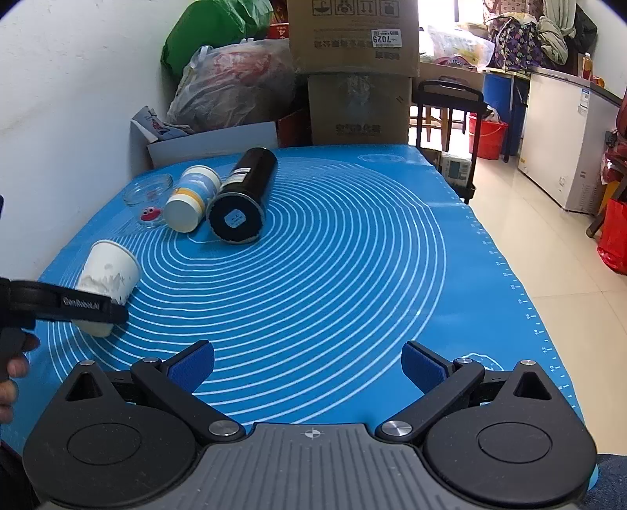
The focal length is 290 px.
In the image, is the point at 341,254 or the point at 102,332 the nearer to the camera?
the point at 102,332

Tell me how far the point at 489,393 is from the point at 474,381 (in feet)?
0.045

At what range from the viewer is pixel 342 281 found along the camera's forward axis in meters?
0.271

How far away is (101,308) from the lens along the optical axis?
17.2cm

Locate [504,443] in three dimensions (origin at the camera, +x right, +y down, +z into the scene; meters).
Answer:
(0.040, 0.035, 0.045)

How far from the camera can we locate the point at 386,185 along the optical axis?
42.7 cm

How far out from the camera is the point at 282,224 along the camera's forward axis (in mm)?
357

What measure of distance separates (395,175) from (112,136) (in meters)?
0.631

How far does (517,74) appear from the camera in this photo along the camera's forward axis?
4.110 feet

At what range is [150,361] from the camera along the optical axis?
0.087 metres

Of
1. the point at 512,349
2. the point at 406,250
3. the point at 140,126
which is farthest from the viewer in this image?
the point at 140,126

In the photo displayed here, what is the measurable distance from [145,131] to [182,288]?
0.625 m

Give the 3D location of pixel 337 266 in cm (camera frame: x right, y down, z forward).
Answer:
(2.3, -0.9, 28.8)

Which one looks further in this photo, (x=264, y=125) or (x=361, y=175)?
(x=264, y=125)

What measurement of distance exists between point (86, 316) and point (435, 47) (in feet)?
2.892

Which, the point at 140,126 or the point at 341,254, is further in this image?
the point at 140,126

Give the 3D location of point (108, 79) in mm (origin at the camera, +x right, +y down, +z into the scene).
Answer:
(-480, -458, 437)

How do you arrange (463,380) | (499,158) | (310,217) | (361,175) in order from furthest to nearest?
1. (499,158)
2. (361,175)
3. (310,217)
4. (463,380)

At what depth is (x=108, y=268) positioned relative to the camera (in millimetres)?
227

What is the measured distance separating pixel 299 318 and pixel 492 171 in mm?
2022

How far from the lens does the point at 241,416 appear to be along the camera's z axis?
17.6 centimetres

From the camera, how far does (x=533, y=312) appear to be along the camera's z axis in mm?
216
